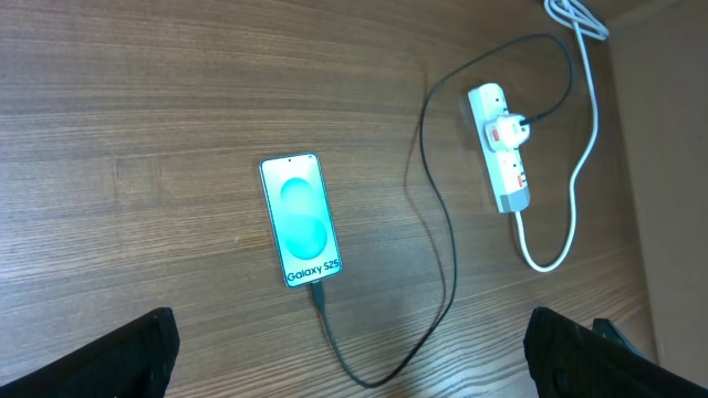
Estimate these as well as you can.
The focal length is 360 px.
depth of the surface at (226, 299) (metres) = 0.37
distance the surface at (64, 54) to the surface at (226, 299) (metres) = 0.28
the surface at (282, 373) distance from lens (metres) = 0.39
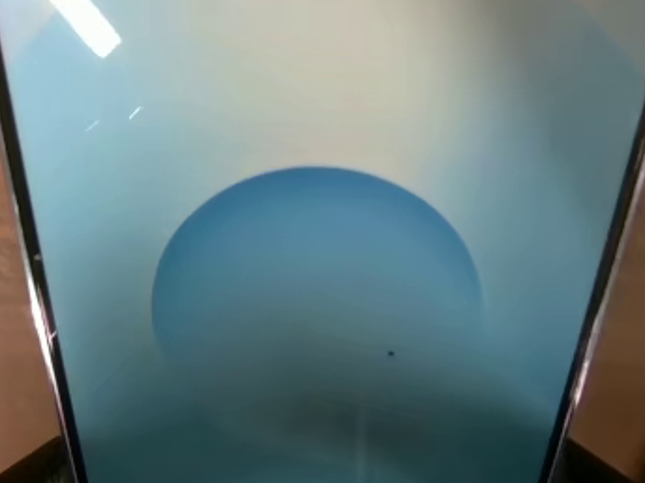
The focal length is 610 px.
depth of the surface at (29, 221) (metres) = 0.07
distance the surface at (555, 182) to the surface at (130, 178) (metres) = 0.05
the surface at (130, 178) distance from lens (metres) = 0.07
